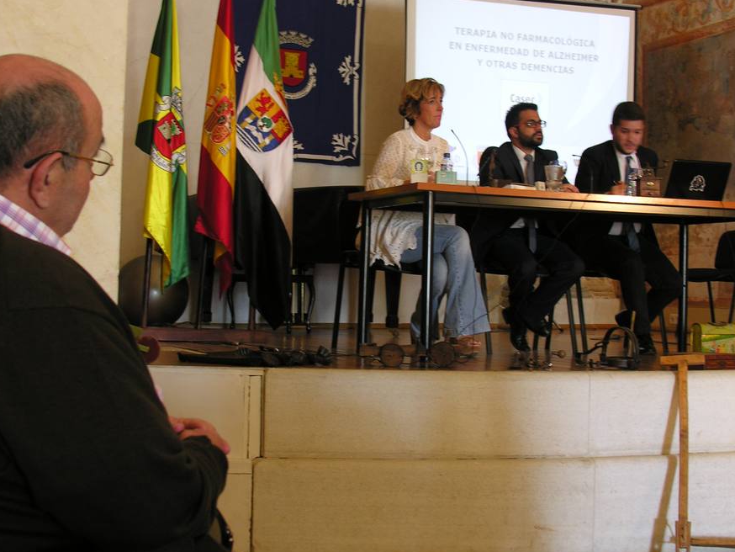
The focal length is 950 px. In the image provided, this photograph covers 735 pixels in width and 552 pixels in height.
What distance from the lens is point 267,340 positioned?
5068 millimetres

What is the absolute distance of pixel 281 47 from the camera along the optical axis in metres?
6.86

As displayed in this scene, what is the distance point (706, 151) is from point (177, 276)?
16.2 ft

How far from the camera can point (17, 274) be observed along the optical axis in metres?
1.20

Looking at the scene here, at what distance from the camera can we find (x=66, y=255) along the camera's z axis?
4.33 ft

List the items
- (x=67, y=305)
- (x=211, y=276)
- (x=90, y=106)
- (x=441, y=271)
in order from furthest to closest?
1. (x=211, y=276)
2. (x=441, y=271)
3. (x=90, y=106)
4. (x=67, y=305)

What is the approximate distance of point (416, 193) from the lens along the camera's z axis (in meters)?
4.09

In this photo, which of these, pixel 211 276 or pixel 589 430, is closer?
pixel 589 430

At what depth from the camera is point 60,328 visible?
1.18 m

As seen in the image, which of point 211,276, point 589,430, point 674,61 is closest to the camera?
point 589,430

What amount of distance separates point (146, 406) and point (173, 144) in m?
3.97

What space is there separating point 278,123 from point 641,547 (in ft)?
9.73

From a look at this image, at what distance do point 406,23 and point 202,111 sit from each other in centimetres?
162

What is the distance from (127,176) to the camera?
671 cm

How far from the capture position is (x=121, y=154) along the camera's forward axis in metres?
2.86

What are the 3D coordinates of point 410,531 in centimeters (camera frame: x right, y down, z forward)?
(15, 86, 322)

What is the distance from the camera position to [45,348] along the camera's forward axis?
117 centimetres

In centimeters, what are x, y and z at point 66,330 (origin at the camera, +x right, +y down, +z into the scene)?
(-38, 7, 118)

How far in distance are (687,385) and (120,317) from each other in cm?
273

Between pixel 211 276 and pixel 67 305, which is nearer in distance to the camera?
pixel 67 305

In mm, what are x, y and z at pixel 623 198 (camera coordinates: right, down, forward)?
(1176, -357, 4371)

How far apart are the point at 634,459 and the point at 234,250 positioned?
2483 millimetres

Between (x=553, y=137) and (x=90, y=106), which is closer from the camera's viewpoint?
(x=90, y=106)
